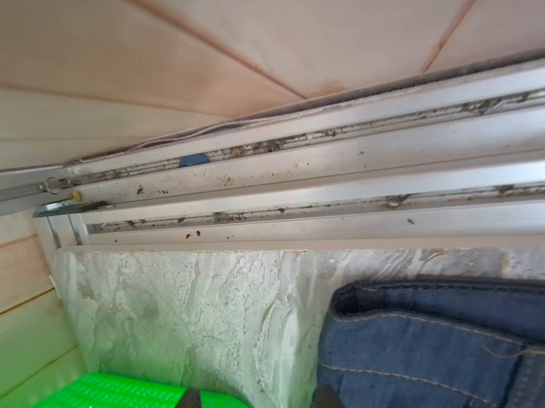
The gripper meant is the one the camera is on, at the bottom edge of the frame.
[request] The gripper must shift which way to line up with the waistband at (488, 298), left or right?
[reply] right
[request] distance camera the waistband at (488, 298)
Use centimetres. Digits only.
[reply] 14.2
